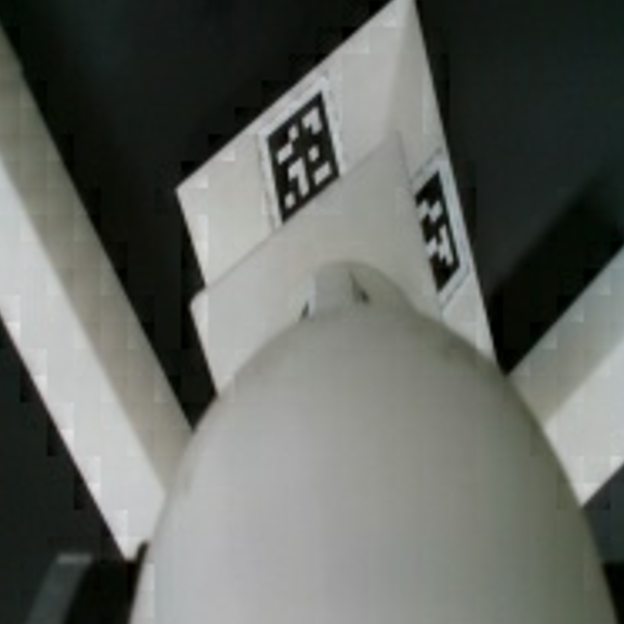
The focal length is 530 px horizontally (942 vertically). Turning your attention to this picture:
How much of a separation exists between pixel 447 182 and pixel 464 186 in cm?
1.8

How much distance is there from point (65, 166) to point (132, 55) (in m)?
0.03

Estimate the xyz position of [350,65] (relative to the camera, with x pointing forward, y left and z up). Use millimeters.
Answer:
(162, -12, 43)

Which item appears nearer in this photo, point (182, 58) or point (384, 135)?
point (384, 135)

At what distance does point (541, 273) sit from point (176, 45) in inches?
5.17

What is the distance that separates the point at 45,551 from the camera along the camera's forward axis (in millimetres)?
214

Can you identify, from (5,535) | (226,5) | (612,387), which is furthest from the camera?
(5,535)

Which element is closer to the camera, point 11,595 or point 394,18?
point 394,18

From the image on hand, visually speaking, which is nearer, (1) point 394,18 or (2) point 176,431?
(1) point 394,18

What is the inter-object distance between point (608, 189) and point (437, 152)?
0.06 m

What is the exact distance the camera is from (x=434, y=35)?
172 mm

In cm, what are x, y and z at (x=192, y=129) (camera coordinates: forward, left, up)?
(18.2, 4.1, 3.5)

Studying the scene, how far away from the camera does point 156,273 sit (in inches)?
7.55

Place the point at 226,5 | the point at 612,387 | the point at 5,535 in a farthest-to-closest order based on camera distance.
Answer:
1. the point at 5,535
2. the point at 226,5
3. the point at 612,387

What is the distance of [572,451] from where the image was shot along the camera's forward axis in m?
0.16

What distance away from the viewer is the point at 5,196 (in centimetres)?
16.1

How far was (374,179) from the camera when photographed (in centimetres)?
12.0

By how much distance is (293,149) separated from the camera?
0.17m

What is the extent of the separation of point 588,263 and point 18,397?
8.21 inches

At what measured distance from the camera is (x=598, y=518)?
194 mm

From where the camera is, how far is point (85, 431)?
0.17m

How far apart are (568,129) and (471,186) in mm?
32

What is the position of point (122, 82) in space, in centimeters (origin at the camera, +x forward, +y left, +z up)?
(18.2, 6.4, 4.4)
